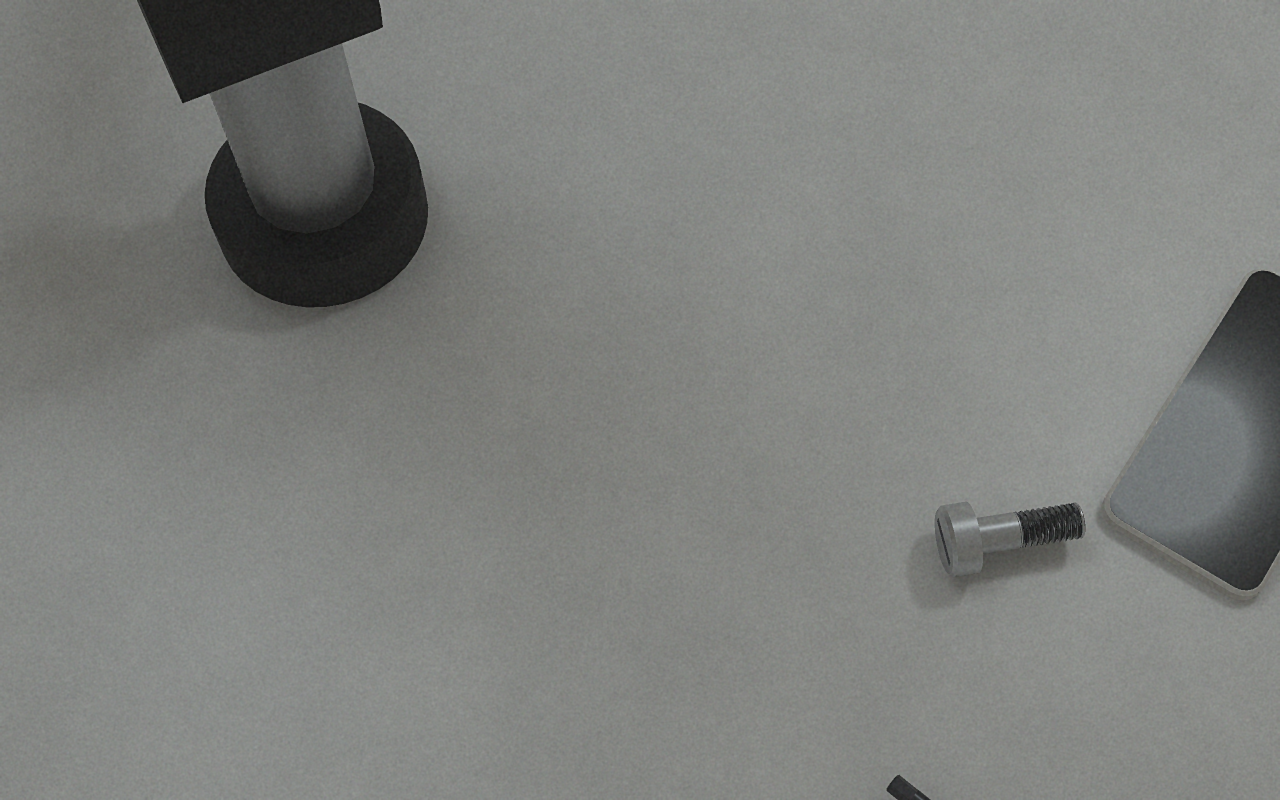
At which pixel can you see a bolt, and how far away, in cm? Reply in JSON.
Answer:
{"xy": [999, 532], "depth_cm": 69.8}

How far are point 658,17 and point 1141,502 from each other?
34.2 cm

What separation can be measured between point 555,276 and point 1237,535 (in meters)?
0.323

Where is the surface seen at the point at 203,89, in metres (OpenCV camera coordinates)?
(-0.165, -0.118, 0.634)

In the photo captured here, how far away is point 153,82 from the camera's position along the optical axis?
2.746ft

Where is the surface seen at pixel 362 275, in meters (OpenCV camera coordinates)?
(-0.126, -0.056, 0.760)

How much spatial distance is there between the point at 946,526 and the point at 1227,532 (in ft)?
0.407

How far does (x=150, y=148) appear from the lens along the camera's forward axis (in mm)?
819

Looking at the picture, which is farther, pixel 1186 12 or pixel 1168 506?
pixel 1186 12

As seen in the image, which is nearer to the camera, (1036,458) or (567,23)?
(1036,458)

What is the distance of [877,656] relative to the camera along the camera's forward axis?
698 mm

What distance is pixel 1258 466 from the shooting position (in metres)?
0.726

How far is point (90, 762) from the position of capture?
681 millimetres

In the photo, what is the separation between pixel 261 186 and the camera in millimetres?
727

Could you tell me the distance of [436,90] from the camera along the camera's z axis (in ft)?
2.733

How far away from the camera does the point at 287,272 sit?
2.455ft

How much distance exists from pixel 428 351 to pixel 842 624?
0.737 feet

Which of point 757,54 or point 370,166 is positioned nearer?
point 370,166
